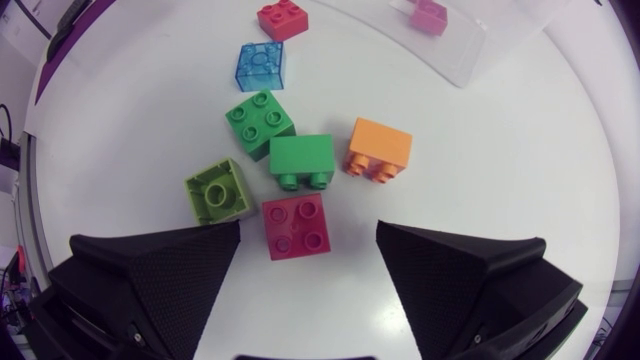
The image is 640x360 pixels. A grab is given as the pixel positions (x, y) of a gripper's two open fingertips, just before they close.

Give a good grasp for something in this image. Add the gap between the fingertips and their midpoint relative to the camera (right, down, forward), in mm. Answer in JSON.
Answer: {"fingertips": [[366, 209], [368, 113]], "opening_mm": 61, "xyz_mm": [34, -6, 133]}

